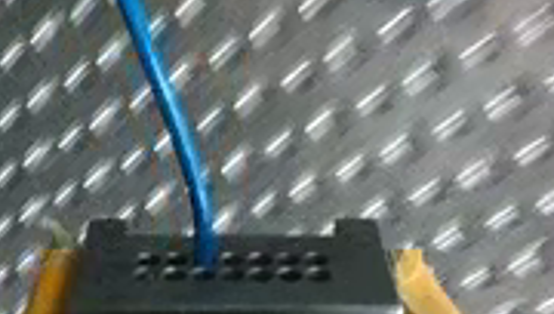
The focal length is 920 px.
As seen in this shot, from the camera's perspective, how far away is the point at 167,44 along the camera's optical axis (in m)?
0.239

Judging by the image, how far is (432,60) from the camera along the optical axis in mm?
223

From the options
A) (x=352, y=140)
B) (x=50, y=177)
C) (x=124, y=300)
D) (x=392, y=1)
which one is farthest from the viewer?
(x=50, y=177)

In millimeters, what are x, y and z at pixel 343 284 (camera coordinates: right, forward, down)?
(8, 119, 16)

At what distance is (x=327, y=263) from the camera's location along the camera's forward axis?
12.4 cm

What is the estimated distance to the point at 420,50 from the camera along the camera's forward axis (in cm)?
22.2

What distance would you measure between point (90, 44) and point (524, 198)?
0.119m

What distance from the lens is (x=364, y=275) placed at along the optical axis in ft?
0.398

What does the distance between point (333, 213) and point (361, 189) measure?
12 mm

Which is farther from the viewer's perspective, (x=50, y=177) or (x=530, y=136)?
(x=50, y=177)

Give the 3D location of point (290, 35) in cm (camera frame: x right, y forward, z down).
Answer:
(0.3, 22.9, -3.0)

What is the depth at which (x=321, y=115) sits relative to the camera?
0.781 feet

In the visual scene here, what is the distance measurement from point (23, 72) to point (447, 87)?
0.116 metres

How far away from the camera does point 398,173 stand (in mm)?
241

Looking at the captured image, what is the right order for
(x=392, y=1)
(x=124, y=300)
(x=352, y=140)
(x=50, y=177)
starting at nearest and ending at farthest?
(x=124, y=300), (x=392, y=1), (x=352, y=140), (x=50, y=177)

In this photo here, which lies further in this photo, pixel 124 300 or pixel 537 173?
pixel 537 173

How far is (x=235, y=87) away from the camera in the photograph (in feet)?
0.790

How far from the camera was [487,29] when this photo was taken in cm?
21.6

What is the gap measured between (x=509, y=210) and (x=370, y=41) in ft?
0.185

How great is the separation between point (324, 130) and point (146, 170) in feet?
0.180

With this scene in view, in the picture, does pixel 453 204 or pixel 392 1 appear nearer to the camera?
pixel 392 1

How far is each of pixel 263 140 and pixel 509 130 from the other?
6.2 centimetres

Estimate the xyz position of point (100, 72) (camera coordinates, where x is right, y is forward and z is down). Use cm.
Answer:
(-4.8, 24.9, -2.3)
